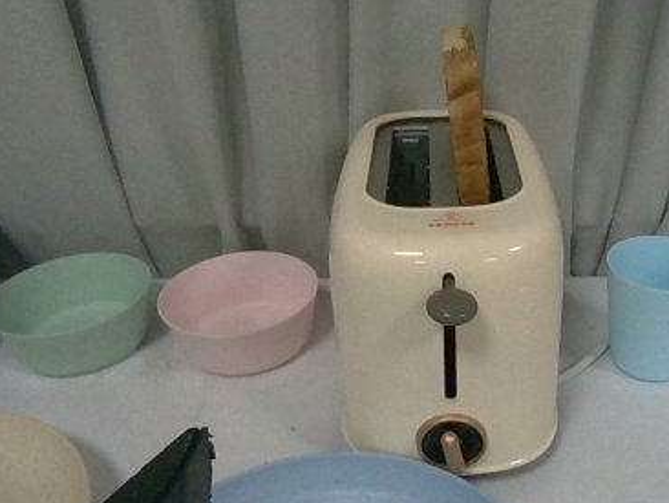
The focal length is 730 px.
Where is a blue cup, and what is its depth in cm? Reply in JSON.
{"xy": [653, 331], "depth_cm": 48.4}
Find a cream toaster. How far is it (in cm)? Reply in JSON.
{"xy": [446, 288], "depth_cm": 35.3}
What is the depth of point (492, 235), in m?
0.365
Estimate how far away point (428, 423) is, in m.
0.400
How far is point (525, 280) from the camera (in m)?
0.366
